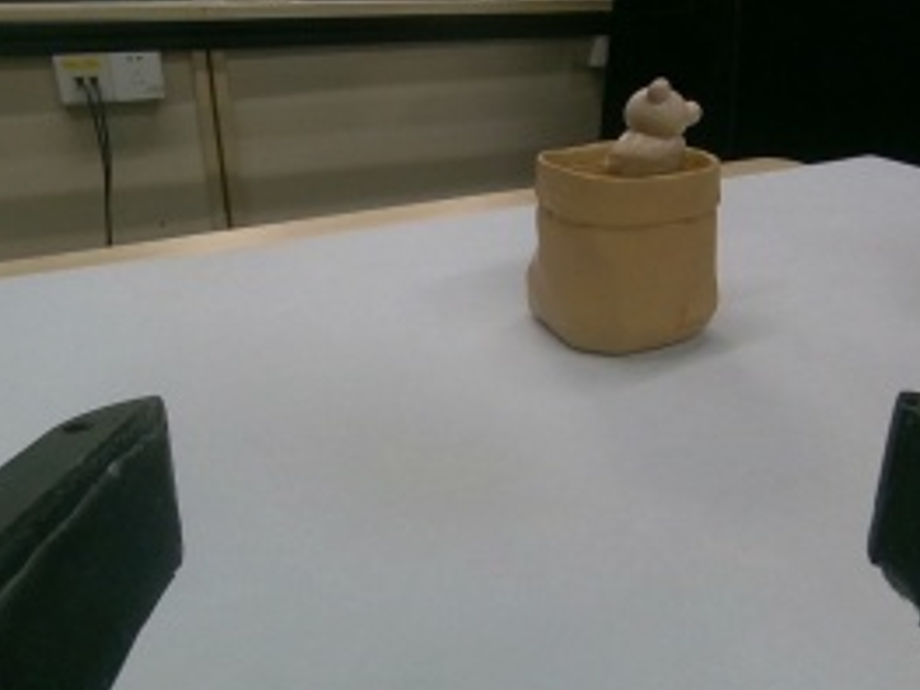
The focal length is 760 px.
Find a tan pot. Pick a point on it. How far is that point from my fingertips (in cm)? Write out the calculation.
Where the fingertips would meet: pixel (513, 429), depth ~ 11.4 cm
Tan pot: pixel (624, 250), depth ~ 31.0 cm
Forward = object depth - fingertip depth = 31.0 - 11.4 = 19.6 cm
Right of the fingertips ~ 6.2 cm
Down from the fingertips ~ -6.0 cm
Straight-line distance = sqrt(forward**2 + right**2 + down**2) = sqrt(19.6**2 + 6.2**2 + (-6.0)**2) = 21.4 cm
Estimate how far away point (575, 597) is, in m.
0.210
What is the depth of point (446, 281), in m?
0.402
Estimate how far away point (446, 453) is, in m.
0.268
